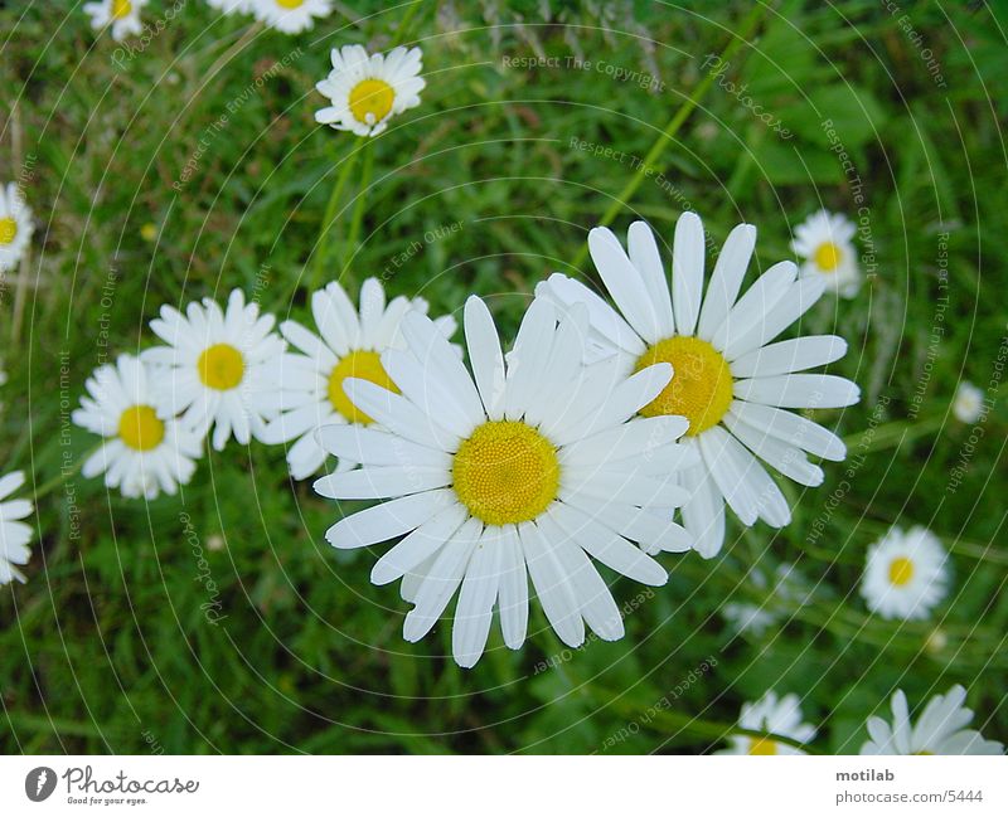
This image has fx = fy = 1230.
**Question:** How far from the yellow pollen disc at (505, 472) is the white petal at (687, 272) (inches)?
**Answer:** 1.6 inches

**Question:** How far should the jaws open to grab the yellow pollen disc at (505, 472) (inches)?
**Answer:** 0.6 inches

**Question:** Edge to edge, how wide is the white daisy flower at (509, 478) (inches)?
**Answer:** 2.0 inches

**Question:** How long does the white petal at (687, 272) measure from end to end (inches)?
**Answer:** 0.7 inches

